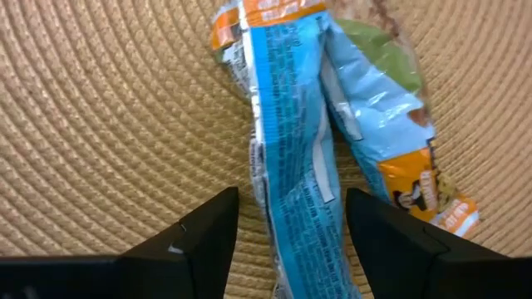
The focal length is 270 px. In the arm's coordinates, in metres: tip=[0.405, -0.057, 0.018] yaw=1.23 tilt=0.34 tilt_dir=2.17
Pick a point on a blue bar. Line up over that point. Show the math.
Blue bar: at (295, 183)
Spot straight below the gripper: (293, 198)
Offset right in the picture ≈ -0.006 m
Offset up in the picture ≈ 0.011 m
Picture right, in the arm's axes = (cos(yaw), sin(yaw)) = (cos(1.23), sin(1.23)) = (0.334, 0.942)
Picture up, in the arm's axes = (-sin(yaw), cos(yaw)) = (-0.942, 0.334)
Move = offset right · picture right + offset up · picture up = -0.006 · (0.334, 0.942) + 0.011 · (-0.942, 0.334) = (-0.012, -0.002) m
Goal = tip + move = (0.405, -0.057) + (-0.012, -0.002) = (0.393, -0.059) m
Length of the move = √((-0.012)² + (-0.002)²) = 0.012 m
Already lined up (within 0.02 m)? 0.012 < 0.02, so yes
